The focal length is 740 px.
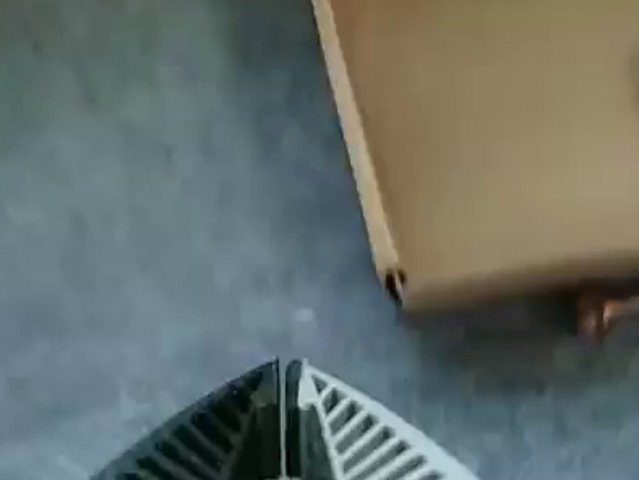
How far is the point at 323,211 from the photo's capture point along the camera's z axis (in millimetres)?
259

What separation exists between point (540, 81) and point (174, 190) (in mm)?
136

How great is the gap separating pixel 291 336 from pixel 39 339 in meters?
0.092

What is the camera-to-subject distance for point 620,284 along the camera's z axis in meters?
0.235

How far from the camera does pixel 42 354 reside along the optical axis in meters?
0.261

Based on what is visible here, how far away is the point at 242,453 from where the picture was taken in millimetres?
106

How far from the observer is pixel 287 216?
26.0 cm

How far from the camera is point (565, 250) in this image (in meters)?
0.245

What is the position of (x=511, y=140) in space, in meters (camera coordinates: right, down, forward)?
(0.067, -0.034, 0.258)

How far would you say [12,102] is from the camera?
28.4 cm

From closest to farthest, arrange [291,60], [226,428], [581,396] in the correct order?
[226,428] < [581,396] < [291,60]

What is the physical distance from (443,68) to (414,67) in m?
0.010

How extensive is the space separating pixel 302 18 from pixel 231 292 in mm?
105

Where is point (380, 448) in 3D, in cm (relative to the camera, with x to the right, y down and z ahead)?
(0.8, 2.9, 10.2)

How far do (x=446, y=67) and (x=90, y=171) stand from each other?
0.136 m

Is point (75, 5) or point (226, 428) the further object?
point (75, 5)

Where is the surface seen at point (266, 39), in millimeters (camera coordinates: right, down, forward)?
(-20, -74, 275)

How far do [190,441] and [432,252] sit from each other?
0.159m

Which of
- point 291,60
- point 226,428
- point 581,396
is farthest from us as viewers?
point 291,60

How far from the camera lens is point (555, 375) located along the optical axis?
237 mm

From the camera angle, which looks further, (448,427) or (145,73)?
(145,73)

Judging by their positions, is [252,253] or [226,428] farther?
[252,253]

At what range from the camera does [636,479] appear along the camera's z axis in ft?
0.744
